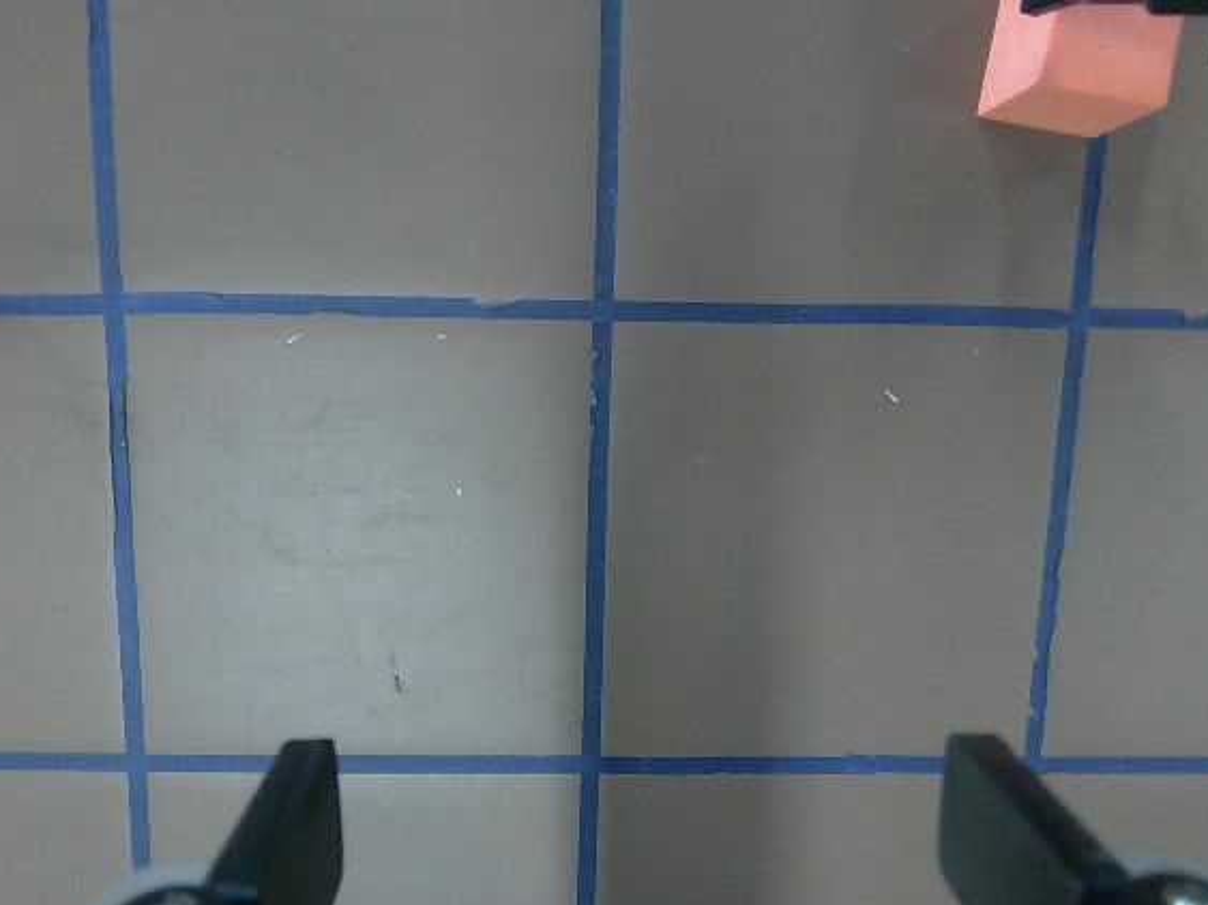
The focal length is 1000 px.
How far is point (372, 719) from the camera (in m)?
0.528
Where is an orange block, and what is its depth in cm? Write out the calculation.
Pixel: (1086, 69)
Edges: (991, 49), (1171, 81)
Size in the image = √((1171 - 991)² + (81 - 49)²) = 183 px
True size ≈ 8.0 cm
Depth = focal length × true size / size in the image = 1000 × 8.0 / 183 = 43.7 cm
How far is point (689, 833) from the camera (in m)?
0.544
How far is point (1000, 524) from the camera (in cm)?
52.1
